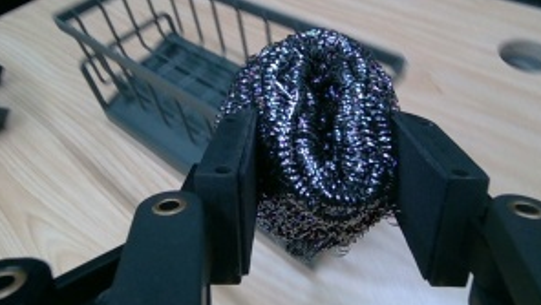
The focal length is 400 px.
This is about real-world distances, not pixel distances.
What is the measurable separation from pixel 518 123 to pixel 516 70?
0.068 metres

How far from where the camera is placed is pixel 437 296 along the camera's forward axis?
22.8 centimetres

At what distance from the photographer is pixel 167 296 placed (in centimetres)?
5.0

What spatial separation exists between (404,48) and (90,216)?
12.25 inches

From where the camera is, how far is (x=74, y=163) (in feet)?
1.097

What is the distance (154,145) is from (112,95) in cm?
10.5

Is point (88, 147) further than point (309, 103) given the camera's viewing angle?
Yes

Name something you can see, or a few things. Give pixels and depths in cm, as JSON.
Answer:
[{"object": "scourer", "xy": [320, 148], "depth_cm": 9.4}]

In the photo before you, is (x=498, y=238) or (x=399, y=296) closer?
(x=498, y=238)

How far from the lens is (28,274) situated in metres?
0.059

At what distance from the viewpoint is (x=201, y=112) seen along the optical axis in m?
0.208

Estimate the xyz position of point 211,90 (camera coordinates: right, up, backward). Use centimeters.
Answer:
(-4.7, 4.9, -31.6)

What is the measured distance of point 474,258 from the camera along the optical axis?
0.072 metres

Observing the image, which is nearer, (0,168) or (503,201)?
(503,201)

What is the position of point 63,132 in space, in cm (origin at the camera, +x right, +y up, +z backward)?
(-18.3, 1.8, -36.0)

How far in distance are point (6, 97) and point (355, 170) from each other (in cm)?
42.4

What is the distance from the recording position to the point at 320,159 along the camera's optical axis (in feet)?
0.303

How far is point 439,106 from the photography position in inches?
12.70
